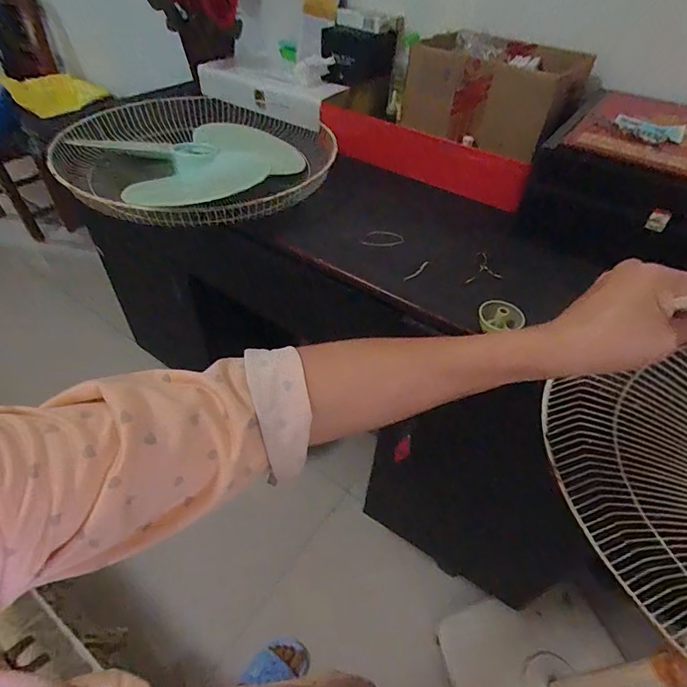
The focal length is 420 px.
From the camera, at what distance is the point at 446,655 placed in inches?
35.68

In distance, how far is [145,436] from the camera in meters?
0.232

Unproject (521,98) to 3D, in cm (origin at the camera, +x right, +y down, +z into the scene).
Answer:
(29.0, -39.8, 69.0)

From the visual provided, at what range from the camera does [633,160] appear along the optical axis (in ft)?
1.742

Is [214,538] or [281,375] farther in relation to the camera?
[214,538]

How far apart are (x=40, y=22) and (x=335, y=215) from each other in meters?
1.548

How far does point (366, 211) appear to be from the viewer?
694mm

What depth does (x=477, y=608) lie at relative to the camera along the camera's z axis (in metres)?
0.949

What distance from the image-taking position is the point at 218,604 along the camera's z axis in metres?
1.008

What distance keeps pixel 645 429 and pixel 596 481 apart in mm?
97

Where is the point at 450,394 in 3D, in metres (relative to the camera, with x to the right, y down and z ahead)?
(0.076, 0.036, 0.302)

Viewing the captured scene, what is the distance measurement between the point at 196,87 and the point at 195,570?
1178mm

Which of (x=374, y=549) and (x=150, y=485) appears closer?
(x=150, y=485)

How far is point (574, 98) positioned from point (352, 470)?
989 mm

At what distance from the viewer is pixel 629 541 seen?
1.516 feet

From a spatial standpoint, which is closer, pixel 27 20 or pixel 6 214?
pixel 27 20

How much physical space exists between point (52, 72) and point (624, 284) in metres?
2.141

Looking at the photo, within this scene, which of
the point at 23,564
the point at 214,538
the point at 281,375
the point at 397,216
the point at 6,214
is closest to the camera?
the point at 23,564

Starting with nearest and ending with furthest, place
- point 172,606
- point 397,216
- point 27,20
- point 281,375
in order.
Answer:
point 281,375 < point 397,216 < point 172,606 < point 27,20

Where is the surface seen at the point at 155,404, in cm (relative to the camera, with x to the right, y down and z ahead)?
(-10.7, 3.5, 24.2)

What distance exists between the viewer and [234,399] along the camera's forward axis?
274 mm

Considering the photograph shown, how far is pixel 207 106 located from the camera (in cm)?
98.3

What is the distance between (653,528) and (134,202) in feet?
2.373
